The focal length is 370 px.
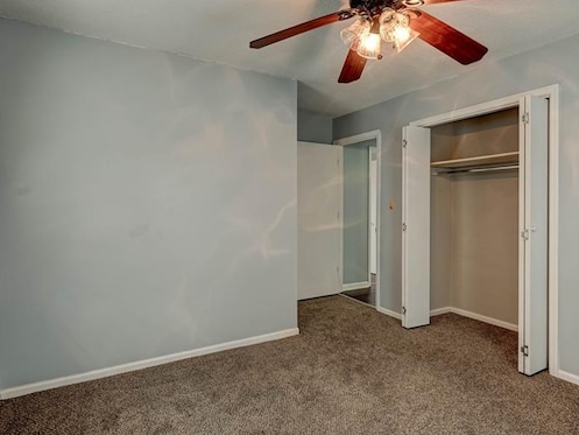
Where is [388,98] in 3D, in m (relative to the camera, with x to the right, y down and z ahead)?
(1.07, -1.29, 4.00)

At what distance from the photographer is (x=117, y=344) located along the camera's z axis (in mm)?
2683

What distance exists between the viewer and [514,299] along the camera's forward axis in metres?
3.56

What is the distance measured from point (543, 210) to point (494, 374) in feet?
4.03

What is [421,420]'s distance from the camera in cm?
208

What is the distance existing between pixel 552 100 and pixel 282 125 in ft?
6.81

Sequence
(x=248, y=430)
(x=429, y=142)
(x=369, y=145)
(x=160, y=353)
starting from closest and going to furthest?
(x=248, y=430) < (x=160, y=353) < (x=429, y=142) < (x=369, y=145)

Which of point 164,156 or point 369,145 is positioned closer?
point 164,156

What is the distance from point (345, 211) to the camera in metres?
5.07

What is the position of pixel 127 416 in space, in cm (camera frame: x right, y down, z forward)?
(-94, 115, 213)

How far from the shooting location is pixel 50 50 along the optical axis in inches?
96.4

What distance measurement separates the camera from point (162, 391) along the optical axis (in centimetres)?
243

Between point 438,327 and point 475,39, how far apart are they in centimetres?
257

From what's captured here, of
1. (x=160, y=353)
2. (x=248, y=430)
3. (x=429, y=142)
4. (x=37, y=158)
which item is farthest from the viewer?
(x=429, y=142)

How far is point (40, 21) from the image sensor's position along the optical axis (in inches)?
93.1

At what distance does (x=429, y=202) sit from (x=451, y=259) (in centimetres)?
88

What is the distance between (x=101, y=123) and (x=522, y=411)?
3.27 meters

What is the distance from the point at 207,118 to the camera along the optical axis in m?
3.01

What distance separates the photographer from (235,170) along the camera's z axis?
3.14 metres

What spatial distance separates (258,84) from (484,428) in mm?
2946

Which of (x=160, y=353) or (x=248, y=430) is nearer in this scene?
(x=248, y=430)

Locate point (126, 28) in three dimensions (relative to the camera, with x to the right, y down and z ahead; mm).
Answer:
(-1075, -1245, 2449)

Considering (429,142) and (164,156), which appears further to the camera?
(429,142)
